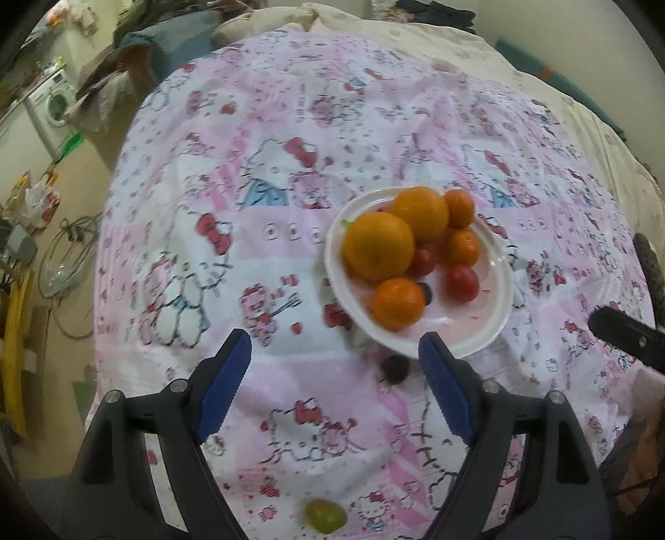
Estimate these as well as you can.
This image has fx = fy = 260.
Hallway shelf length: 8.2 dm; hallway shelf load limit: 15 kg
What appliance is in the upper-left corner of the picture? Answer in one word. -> Washer
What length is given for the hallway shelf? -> 8.2 dm
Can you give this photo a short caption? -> Plate of fruit on a Hello Kitty cloth
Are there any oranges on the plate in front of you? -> Yes, there are.
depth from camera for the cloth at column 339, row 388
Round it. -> Close to 19 centimeters.
